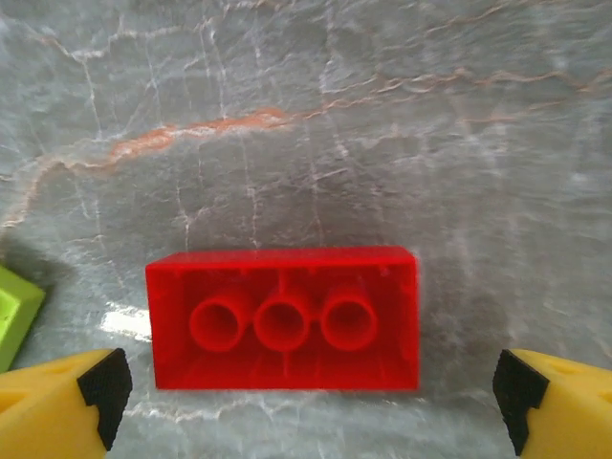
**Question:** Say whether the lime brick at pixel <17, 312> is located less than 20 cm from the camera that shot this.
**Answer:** yep

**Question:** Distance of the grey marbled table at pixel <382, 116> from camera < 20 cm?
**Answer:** yep

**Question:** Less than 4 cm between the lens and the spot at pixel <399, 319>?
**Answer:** nope

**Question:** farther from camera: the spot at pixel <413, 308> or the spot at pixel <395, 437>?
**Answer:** the spot at pixel <395, 437>

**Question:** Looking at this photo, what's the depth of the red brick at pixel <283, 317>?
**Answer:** 9.6 cm

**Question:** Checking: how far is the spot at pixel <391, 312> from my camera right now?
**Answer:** 9.7 cm

